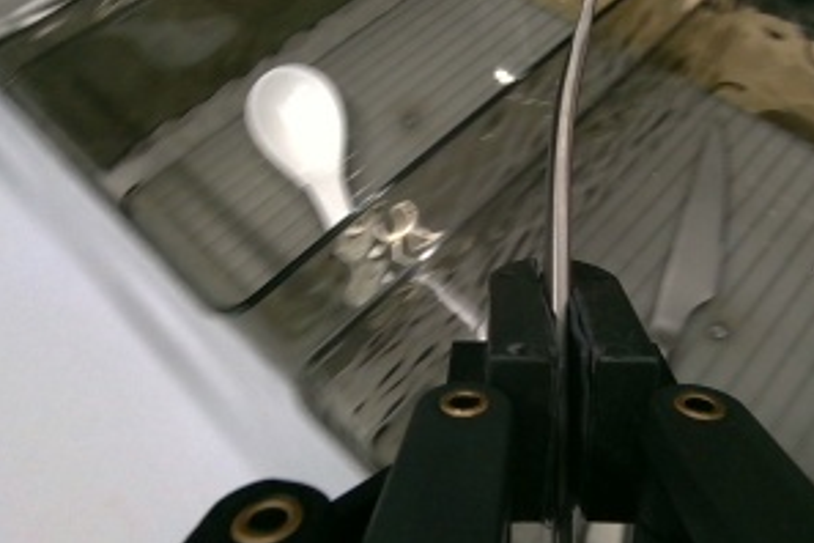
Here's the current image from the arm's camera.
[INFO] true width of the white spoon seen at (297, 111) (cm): 4.1
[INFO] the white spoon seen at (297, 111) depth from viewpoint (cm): 29.2
